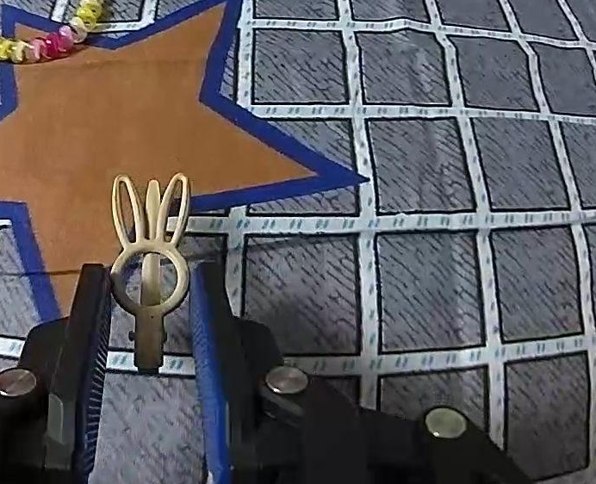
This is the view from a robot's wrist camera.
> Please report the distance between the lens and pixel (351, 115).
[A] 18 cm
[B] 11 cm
[A]
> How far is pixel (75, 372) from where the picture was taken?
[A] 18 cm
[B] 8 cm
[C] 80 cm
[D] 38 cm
[B]
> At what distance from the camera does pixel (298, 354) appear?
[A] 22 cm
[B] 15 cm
[B]
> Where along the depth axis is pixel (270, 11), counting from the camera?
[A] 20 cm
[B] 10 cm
[A]
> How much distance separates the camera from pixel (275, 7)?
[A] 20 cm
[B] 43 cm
[A]
